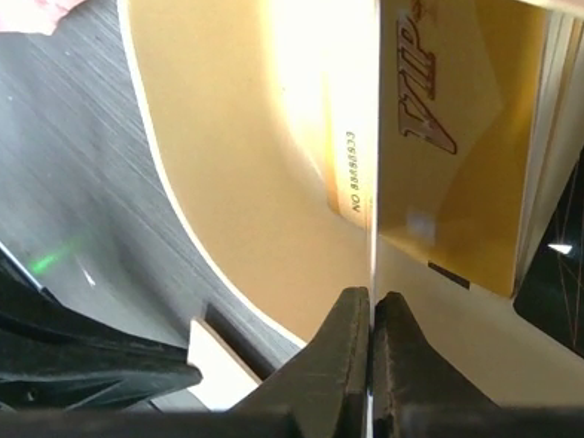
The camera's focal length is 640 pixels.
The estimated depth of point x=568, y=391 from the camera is 143 millimeters.
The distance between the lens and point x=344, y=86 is 154 millimeters.
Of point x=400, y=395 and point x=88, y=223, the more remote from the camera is point x=88, y=223.
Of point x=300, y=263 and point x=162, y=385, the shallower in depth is point x=300, y=263.
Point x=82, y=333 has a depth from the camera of 333 millimeters.
